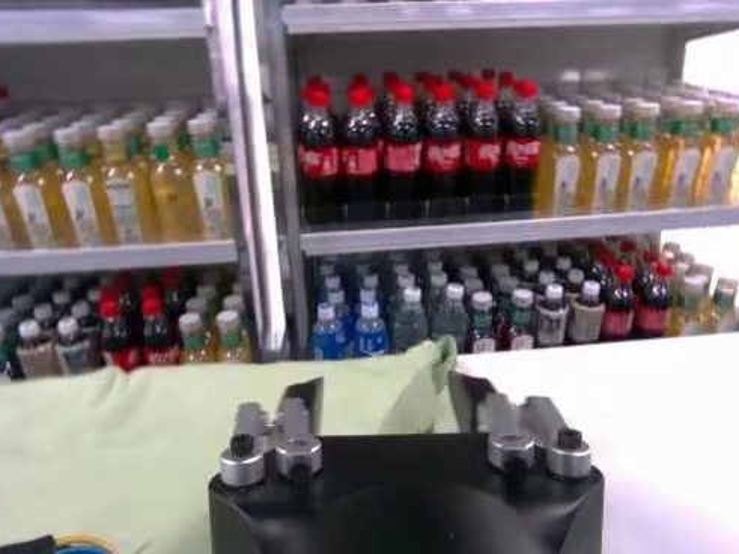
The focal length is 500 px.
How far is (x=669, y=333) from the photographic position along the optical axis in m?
0.994

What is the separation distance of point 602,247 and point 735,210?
24.3 cm

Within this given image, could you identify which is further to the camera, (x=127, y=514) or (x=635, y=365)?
(x=635, y=365)

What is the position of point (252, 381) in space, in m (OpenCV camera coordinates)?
(-0.081, 0.073, 0.347)

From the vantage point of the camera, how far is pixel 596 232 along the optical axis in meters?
0.893

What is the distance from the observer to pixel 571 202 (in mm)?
900

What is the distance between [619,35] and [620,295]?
24.63 inches

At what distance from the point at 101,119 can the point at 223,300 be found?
397 mm

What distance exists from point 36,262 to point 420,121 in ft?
2.269

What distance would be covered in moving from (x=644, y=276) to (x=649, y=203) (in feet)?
0.473

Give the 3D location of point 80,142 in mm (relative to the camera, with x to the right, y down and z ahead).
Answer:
(-471, -219, 818)

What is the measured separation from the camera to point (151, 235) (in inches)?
34.19

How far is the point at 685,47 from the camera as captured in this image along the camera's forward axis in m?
1.143

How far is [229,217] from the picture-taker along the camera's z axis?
0.858 meters

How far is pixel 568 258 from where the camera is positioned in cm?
107.6

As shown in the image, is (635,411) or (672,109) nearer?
(635,411)

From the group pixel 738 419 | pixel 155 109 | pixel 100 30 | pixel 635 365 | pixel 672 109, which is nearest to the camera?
pixel 738 419

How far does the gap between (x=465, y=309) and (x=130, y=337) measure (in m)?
0.630

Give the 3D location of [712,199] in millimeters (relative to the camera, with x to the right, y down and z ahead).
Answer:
(638, -144, 911)

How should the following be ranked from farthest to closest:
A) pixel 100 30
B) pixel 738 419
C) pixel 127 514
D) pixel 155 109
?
pixel 155 109 > pixel 100 30 > pixel 738 419 > pixel 127 514

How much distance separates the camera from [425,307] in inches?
38.25

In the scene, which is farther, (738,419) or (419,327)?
(419,327)

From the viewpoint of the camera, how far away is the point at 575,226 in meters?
0.887
